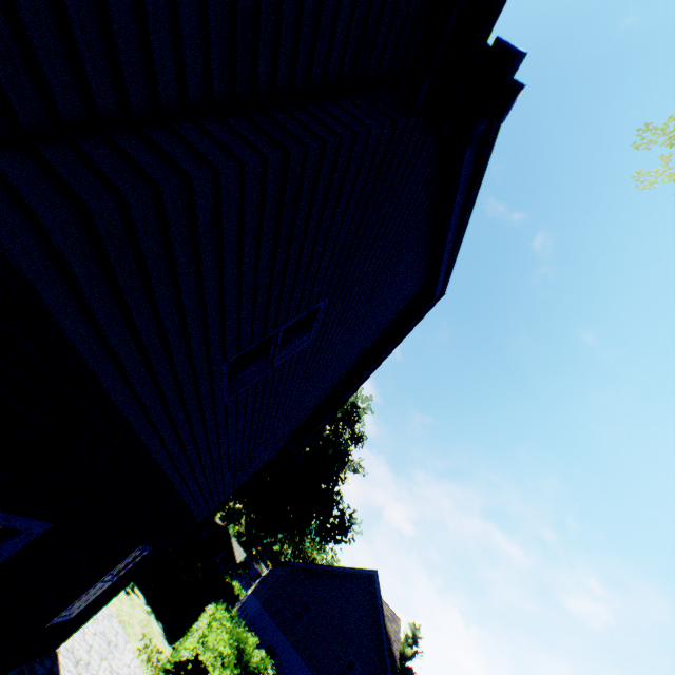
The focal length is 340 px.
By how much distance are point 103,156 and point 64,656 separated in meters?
11.1

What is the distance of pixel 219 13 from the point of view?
178cm

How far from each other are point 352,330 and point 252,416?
2.46 m

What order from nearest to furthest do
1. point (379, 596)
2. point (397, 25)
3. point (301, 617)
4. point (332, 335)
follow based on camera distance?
point (397, 25), point (332, 335), point (379, 596), point (301, 617)

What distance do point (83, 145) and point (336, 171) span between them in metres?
1.58

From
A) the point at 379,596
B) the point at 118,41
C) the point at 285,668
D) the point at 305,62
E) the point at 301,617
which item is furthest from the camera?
the point at 301,617

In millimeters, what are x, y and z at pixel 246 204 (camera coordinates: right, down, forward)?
(-575, -841, 2127)

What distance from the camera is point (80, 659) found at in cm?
799

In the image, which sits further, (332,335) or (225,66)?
(332,335)

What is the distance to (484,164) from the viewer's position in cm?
348

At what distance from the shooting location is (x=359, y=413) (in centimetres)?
4706

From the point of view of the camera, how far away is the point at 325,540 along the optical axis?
133ft

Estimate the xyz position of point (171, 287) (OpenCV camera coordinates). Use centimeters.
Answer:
(-106, -32, 216)

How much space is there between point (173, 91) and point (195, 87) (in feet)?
0.45

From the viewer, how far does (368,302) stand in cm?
601

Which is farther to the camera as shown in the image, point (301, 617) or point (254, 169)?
point (301, 617)

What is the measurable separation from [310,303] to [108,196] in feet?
8.72

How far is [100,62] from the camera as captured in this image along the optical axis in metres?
1.58

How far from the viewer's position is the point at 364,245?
13.2 feet

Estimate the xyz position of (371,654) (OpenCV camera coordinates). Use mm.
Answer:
(2536, 23447, 24969)

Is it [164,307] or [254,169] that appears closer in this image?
[254,169]

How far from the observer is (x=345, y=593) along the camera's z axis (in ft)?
87.3

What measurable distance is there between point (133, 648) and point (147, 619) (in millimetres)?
3728
